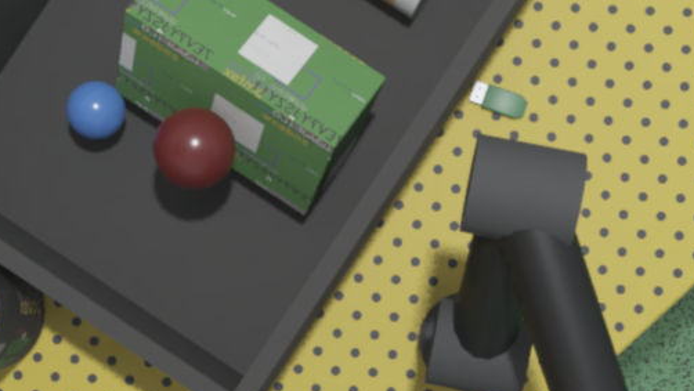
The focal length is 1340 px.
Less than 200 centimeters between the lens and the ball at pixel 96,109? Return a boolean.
true
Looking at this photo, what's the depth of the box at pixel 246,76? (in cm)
about 85.5 centimeters
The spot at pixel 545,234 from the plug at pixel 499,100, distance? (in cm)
about 28.9 centimeters
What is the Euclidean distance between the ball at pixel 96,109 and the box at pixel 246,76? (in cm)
about 12.5 centimeters
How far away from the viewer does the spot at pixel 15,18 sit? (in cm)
about 94.3 centimeters
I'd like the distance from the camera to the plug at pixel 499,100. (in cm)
about 95.8 centimeters
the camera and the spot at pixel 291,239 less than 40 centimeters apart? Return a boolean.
false
